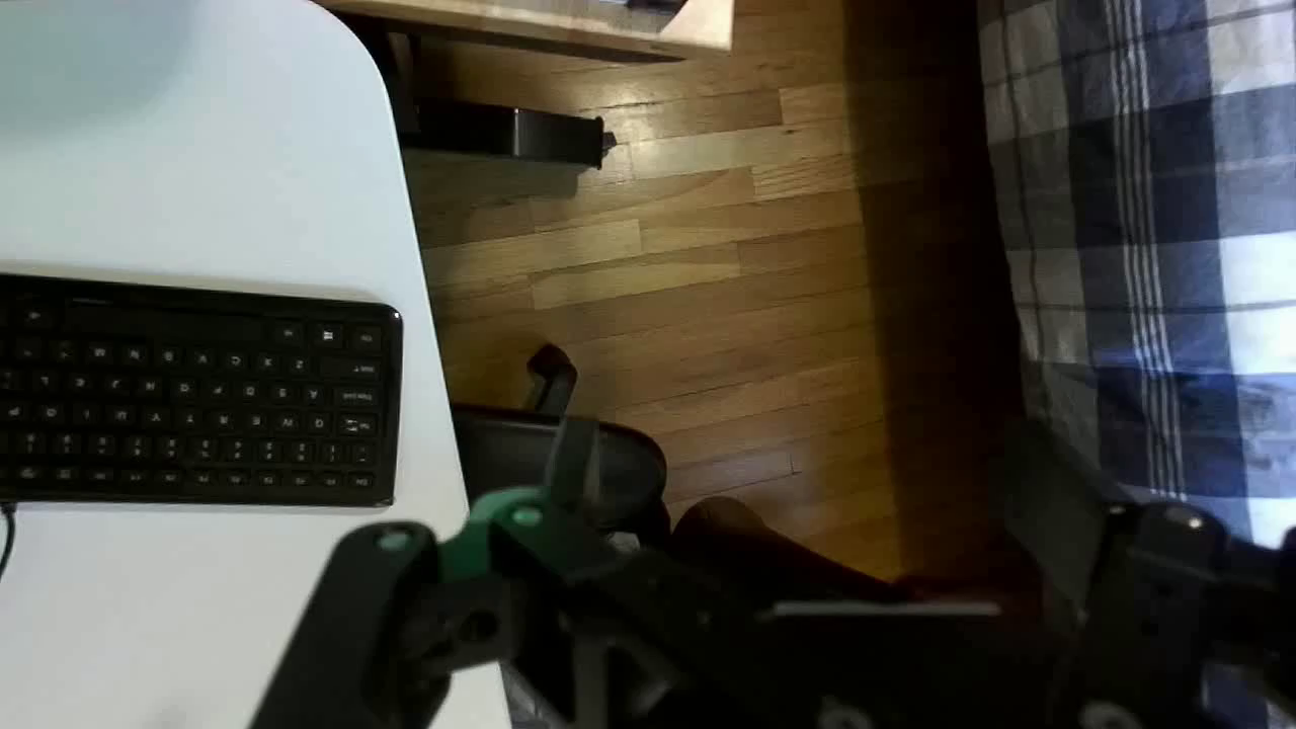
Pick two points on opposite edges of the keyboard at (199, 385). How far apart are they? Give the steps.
Physical size ≈ 13.7 cm
Edge pixels: (198, 502), (201, 290)
Size in the image = √((201 - 198)² + (502 - 290)²) = 212 px
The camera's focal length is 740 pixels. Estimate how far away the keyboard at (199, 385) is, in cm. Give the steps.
Depth = focal length × physical size / size in the image = 740 × 13.7 / 212 = 47.8 cm
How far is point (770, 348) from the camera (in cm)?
137.1
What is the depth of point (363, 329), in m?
0.50
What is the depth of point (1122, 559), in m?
0.10
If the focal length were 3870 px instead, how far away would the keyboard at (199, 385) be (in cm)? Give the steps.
Depth = focal length × physical size / size in the image = 3870 × 13.7 / 212 = 250.1 cm
